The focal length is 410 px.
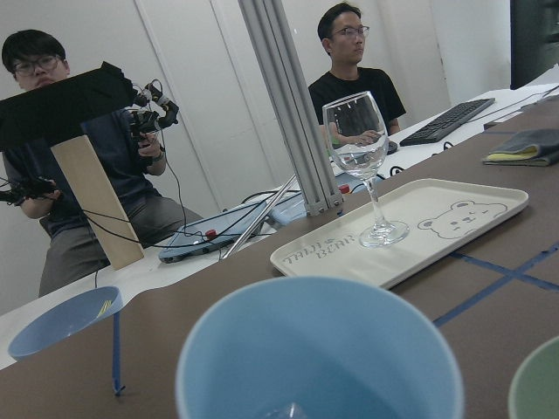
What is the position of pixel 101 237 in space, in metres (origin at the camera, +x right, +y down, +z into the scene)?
(-0.519, 0.076, 1.183)

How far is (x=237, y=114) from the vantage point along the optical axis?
8.483ft

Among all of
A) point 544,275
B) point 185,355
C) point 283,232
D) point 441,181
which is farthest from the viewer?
point 283,232

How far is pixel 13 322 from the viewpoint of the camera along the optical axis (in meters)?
1.08

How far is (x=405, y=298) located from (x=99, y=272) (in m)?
1.07

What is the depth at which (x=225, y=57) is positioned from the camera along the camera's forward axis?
250.3 cm

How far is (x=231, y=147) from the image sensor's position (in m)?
2.61

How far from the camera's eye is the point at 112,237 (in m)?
1.19

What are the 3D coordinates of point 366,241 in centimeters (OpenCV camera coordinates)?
(12.1, 4.1, 57.0)

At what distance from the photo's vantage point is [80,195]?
1149 mm

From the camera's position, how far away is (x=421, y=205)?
0.62 meters

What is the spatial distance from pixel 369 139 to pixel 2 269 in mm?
2364

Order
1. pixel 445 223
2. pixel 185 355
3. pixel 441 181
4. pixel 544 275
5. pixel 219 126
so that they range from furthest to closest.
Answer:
pixel 219 126 > pixel 441 181 > pixel 445 223 > pixel 544 275 > pixel 185 355

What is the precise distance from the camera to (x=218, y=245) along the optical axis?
3.389ft

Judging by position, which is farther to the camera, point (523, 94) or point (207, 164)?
point (207, 164)

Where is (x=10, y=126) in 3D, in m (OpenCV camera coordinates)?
(-0.695, -0.222, 1.045)

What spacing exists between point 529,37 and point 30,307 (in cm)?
150.0

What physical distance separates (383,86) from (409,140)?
636 millimetres

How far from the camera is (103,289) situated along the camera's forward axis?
0.80 metres

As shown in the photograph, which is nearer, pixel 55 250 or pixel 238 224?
pixel 238 224

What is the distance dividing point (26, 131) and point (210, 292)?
80.3 centimetres

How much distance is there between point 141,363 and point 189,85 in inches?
87.58

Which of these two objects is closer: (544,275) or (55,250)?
(544,275)
